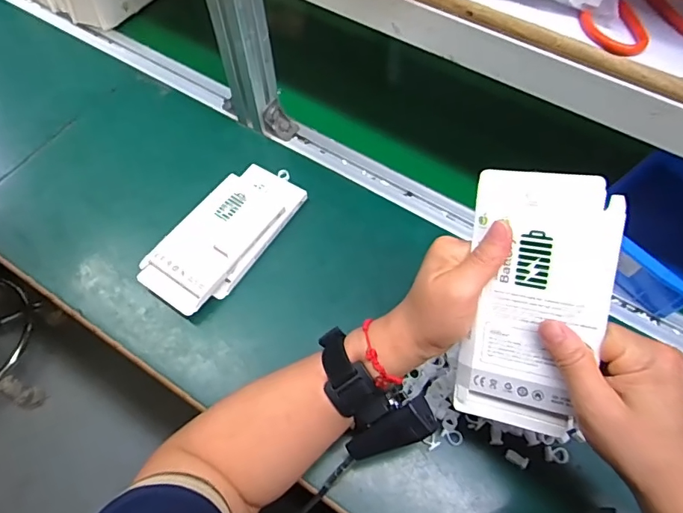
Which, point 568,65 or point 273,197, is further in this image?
point 273,197

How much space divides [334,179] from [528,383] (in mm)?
332

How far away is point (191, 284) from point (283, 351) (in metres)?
0.113

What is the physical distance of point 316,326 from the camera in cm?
48.4

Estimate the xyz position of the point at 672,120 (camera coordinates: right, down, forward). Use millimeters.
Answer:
(241, -99, 347)

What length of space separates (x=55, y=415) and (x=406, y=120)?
104.7 centimetres

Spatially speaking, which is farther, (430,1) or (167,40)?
(167,40)

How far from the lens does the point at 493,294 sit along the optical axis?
1.057 ft

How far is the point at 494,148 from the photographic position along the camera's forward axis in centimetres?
72.0

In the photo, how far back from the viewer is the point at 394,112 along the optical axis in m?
0.874

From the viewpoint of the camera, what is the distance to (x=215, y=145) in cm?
59.1

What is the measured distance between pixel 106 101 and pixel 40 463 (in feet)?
3.070

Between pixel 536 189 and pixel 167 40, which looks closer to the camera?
pixel 536 189

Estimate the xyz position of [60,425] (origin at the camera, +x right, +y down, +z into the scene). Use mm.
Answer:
(-667, 402, 1132)

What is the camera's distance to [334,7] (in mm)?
447

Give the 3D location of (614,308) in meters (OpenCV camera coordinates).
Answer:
(0.285, 0.054, 0.496)

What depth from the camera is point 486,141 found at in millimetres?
730

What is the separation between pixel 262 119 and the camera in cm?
58.1

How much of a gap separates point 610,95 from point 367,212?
265mm

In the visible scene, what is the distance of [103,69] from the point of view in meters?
0.647

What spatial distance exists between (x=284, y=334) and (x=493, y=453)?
0.733 ft

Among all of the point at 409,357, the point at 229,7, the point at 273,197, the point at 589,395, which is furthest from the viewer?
the point at 273,197

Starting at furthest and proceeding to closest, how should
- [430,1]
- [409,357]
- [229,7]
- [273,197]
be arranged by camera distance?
1. [273,197]
2. [229,7]
3. [430,1]
4. [409,357]
